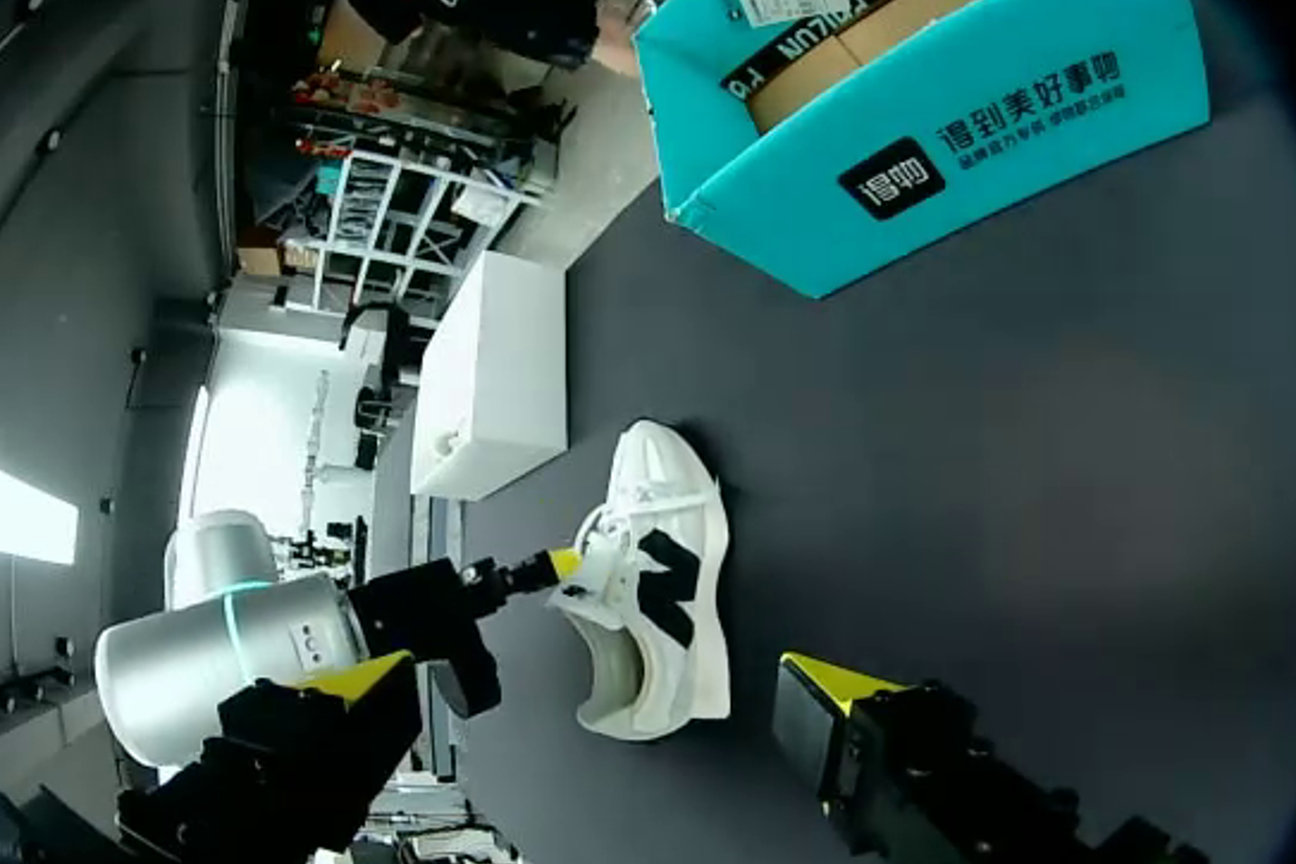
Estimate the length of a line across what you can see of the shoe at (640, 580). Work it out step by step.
True size ≈ 12.5 cm
Opposite edges: (568, 581), (716, 579)
Size in pixels = √((716 - 568)² + (581 - 579)²) = 148 px
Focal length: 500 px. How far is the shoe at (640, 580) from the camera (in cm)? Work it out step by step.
Depth = focal length × true size / size in pixels = 500 × 12.5 / 148 = 42.2 cm
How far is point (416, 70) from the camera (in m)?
3.341
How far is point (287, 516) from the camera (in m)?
4.067
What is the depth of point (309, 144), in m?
2.296
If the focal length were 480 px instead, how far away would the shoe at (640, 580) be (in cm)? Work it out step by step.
Depth = focal length × true size / size in pixels = 480 × 12.5 / 148 = 40.5 cm
